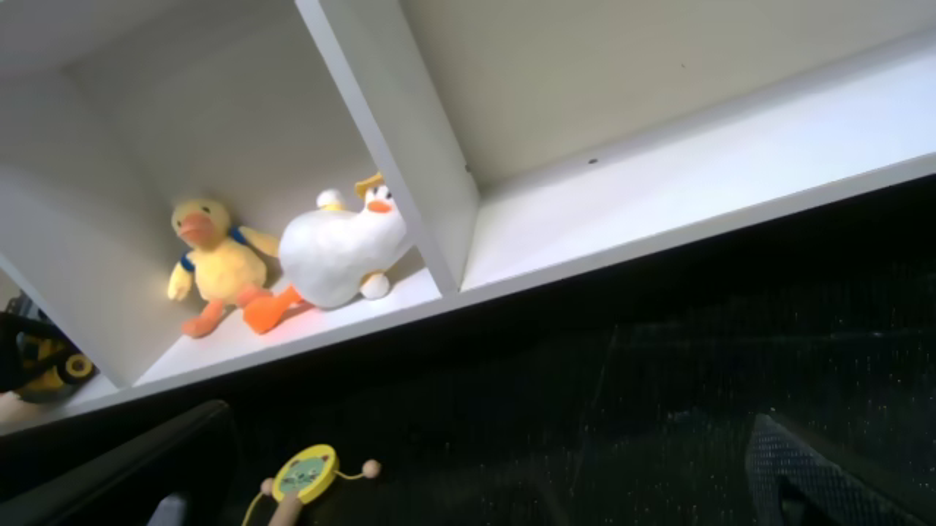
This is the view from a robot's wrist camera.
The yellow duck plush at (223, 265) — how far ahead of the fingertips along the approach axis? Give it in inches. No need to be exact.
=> 13 in
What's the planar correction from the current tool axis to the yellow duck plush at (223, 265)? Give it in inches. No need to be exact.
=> Left: 9 in and down: 5 in
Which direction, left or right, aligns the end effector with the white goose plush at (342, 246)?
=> Left
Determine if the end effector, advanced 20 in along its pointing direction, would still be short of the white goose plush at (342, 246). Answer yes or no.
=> No
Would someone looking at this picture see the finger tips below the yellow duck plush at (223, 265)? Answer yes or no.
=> Yes
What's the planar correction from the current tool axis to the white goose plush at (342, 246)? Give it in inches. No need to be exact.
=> Left: 4 in and down: 3 in
